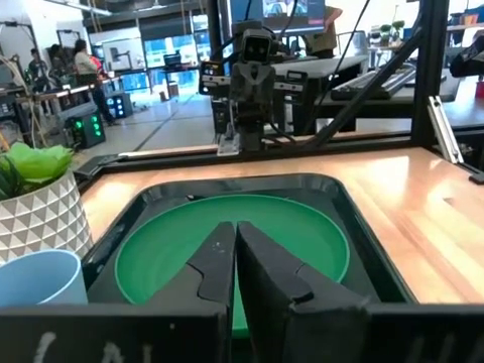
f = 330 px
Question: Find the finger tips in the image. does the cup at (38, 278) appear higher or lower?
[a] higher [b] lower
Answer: b

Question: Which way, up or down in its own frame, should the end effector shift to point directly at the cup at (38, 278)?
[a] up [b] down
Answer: b

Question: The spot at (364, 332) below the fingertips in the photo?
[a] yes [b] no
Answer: a

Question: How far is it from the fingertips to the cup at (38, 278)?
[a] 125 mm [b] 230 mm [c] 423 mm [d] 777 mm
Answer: b

